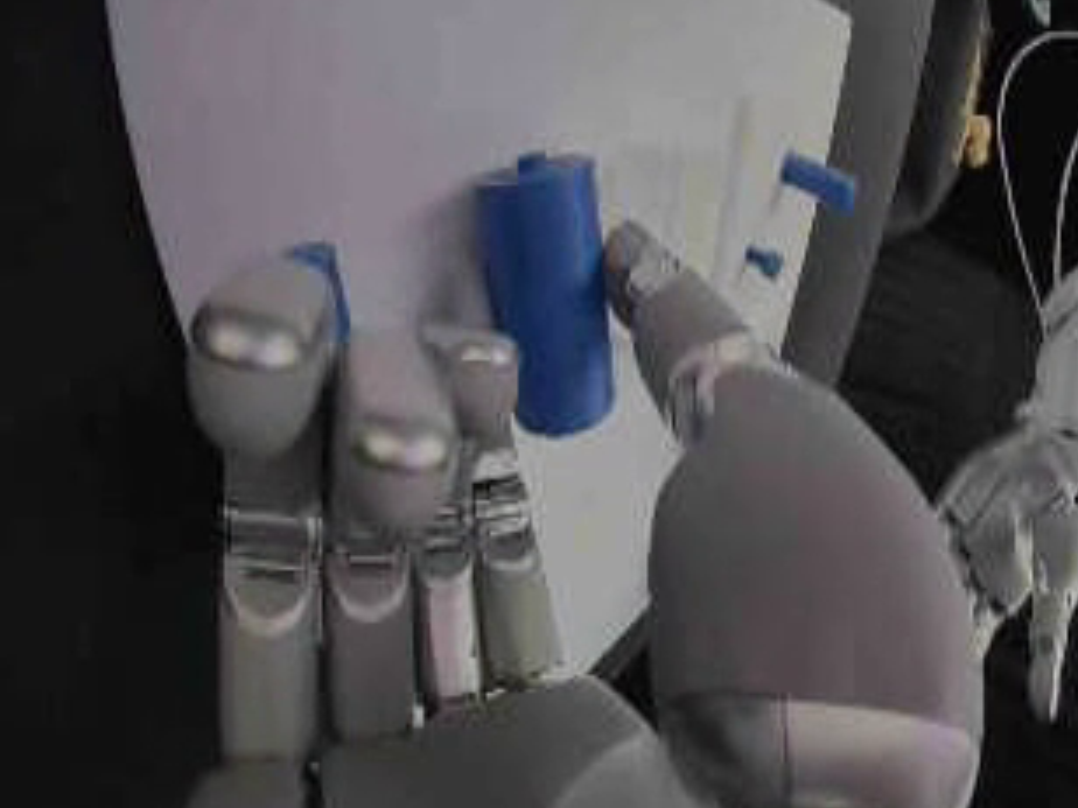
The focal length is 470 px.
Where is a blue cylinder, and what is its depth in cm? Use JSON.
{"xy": [540, 239], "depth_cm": 11.7}
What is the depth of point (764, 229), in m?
0.25
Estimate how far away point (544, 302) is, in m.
0.12
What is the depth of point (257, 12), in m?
0.07
